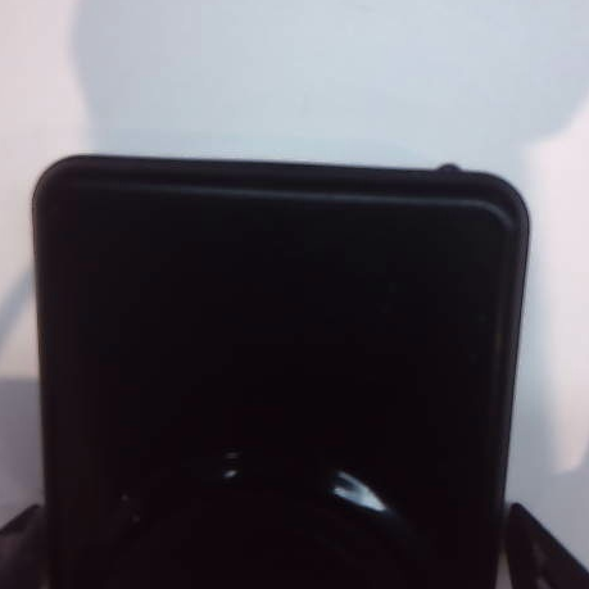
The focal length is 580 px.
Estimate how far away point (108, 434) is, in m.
0.084
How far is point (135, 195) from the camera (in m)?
0.079
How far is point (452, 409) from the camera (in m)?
0.081
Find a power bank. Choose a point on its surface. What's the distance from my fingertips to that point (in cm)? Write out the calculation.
Where the fingertips would meet: at (277, 517), depth ≈ 9.6 cm
Power bank: at (281, 370), depth ≈ 8.1 cm
Ahead = object depth − fingertip depth = 8.1 − 9.6 = -1.5 cm
Right of the fingertips ≈ 0.2 cm
Down from the fingertips ≈ -2.6 cm
Straight-line distance = √(ahead² + right² + down²) = √((-1.5)² + 0.2² + (-2.6)²) = 3.0 cm
